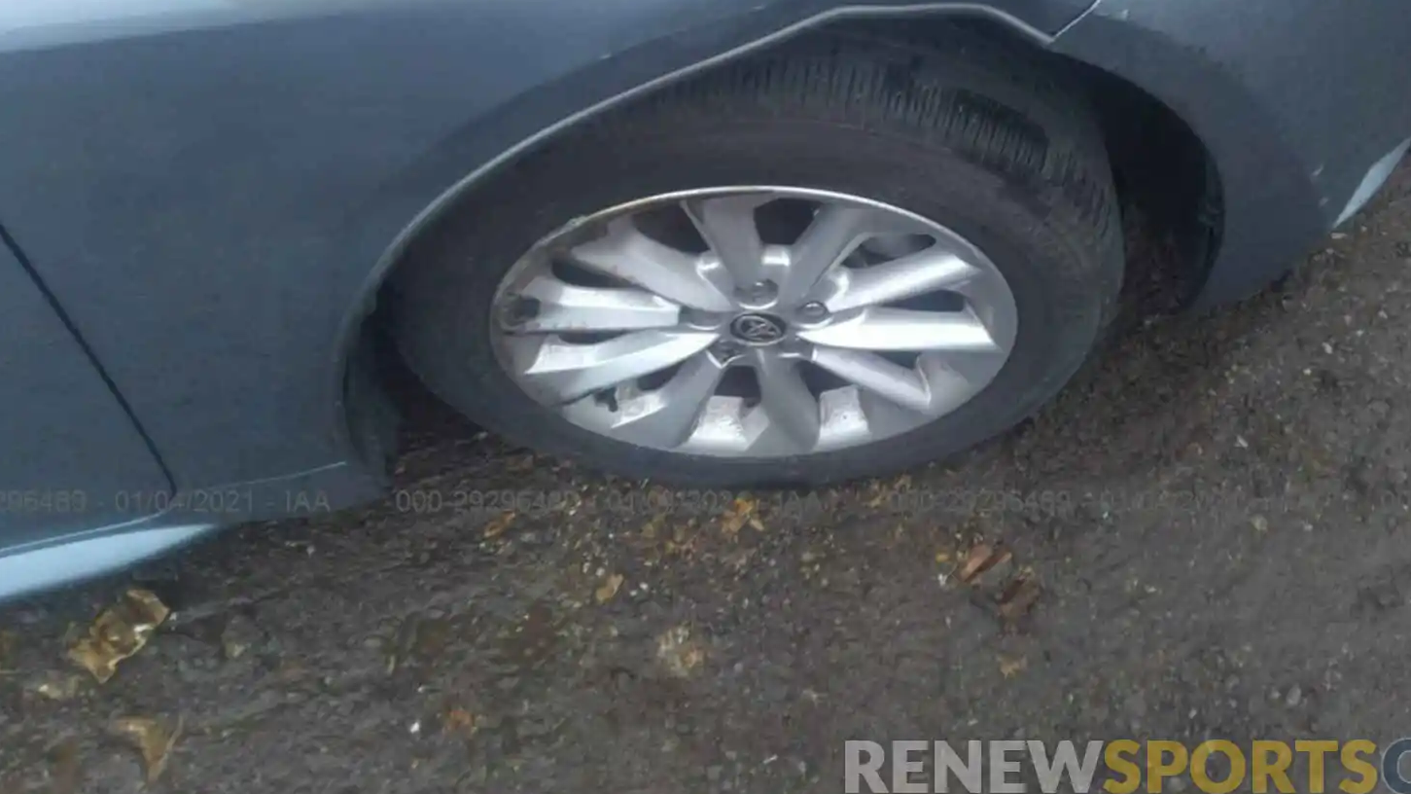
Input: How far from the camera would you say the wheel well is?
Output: Around 5.6 ft.
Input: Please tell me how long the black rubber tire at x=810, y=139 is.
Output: Around 1.8 ft.
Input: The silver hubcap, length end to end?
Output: Around 1.5 ft.
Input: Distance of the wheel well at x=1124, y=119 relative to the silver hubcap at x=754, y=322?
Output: Around 1.2 ft.
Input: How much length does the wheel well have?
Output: Around 2.3 ft.
